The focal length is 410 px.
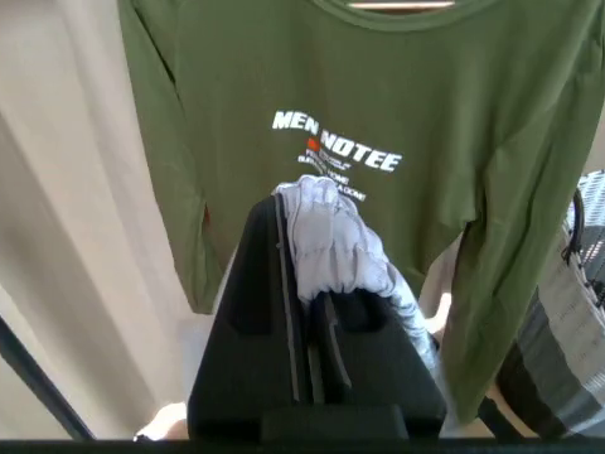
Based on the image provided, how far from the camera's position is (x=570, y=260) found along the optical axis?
0.71 metres

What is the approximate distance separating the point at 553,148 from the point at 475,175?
62 millimetres

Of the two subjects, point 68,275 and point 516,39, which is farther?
point 68,275

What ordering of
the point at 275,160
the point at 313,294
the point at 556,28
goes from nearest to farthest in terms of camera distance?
the point at 313,294 → the point at 556,28 → the point at 275,160

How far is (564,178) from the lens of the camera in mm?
386

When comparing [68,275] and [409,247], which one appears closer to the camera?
[409,247]

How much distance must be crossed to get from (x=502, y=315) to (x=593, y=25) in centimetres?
30.9

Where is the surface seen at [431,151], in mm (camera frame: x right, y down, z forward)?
(120, -71, 402)

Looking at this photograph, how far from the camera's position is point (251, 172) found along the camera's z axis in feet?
1.62

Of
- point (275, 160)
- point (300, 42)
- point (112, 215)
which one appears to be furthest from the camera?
point (112, 215)

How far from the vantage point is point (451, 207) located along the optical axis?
41.9 centimetres

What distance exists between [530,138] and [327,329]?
342 mm

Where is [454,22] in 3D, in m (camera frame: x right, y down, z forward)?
(0.117, -0.160, 0.332)

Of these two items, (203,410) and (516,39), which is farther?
(516,39)

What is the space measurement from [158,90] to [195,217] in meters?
0.18

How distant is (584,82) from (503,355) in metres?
0.34

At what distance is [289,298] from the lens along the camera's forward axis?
0.299ft

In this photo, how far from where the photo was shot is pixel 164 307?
2.432 ft

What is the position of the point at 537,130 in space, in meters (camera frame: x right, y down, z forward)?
(0.190, -0.079, 0.354)

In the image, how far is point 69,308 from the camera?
65.4 cm

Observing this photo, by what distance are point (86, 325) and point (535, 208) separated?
2.276ft

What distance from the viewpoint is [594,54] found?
325 mm

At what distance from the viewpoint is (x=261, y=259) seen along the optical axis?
0.10 meters
